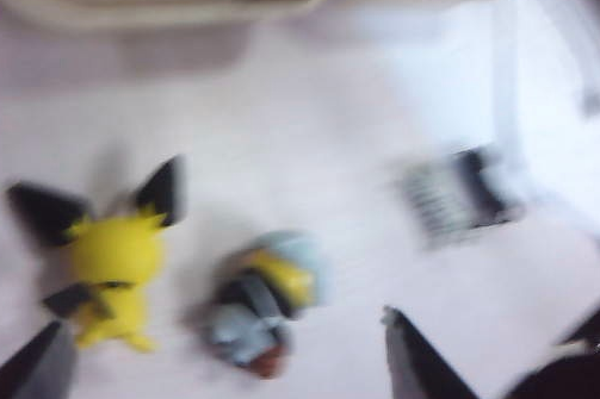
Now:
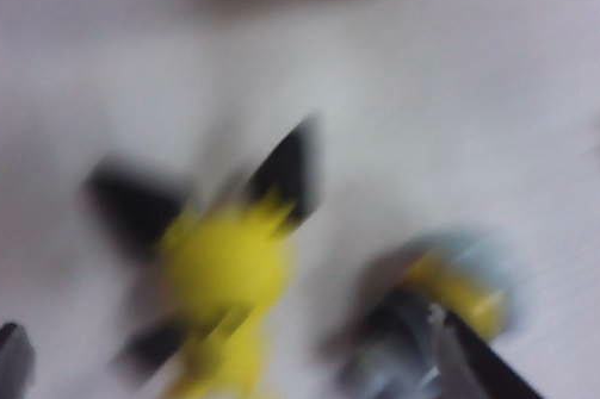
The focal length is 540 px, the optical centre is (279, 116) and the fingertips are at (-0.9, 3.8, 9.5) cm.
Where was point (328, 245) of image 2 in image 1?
[192, 245]
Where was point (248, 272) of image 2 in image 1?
[134, 258]
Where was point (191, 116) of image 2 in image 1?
[87, 150]
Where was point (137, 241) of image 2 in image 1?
[46, 236]
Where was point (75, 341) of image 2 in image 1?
out of view
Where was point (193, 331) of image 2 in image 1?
[91, 298]
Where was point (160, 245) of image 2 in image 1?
[65, 239]
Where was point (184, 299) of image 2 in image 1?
[84, 275]
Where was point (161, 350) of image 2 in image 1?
[69, 307]
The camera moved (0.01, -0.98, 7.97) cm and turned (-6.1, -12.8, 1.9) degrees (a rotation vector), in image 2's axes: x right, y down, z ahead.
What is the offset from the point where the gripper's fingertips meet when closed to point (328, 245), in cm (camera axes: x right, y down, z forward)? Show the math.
In image 1: (192, 245)
Lens distortion: small
With the camera's turn undone = (192, 245) rotated by (6.1, 12.8, -1.9) degrees = (317, 185)
Disparity in y = 185 − 245 = -60 px
Pixels from centre = 185 − 116 = 69 px
Depth = (focal length × move down − pixels from centre × move ahead) ÷ disparity = (540 × (-0.98) − 69 × 7.97) ÷ (-60) = (-529.2 − 549.93) ÷ (-60) = -1079.13 ÷ (-60) = 18.0 cm
Right of the camera = (x − centre x) × depth ÷ focal length = (328 − 279) × 18.0 ÷ 540 = 1.6 cm
Down from the camera = (y − centre y) × depth ÷ focal length = (245 − 116) × 18.0 ÷ 540 = 4.3 cm
From the fingertips = (right, down, depth) − fingertips = (1.6, 4.3, 18.0) − (-0.9, 3.8, 9.5) = (2.5, 0.5, 8.5) cm
Would closing now pinch that exact spot? no
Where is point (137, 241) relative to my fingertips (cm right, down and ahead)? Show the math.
In image 1: (46, 236)
Lens distortion: small
With the camera's turn undone = (46, 236) rotated by (6.1, 12.8, -1.9) degrees = (184, 176)
Disparity in y = 176 − 241 = -65 px
Pixels from centre = 176 − 116 = 60 px
Depth = (focal length × move down − pixels from centre × move ahead) ÷ disparity = (540 × (-0.98) − 60 × 7.97) ÷ (-65) = (-529.2 − 478.2) ÷ (-65) = -1007.4 ÷ (-65) = 15.5 cm
Right of the camera = (x − centre x) × depth ÷ focal length = (137 − 279) × 15.5 ÷ 540 = -4.1 cm
Down from the camera = (y − centre y) × depth ÷ focal length = (241 − 116) × 15.5 ÷ 540 = 3.6 cm
From the fingertips = (right, down, depth) − fingertips = (-4.1, 3.6, 15.5) − (-0.9, 3.8, 9.5) = (-3.2, -0.2, 6.0) cm
Would closing now pinch that exact spot? no
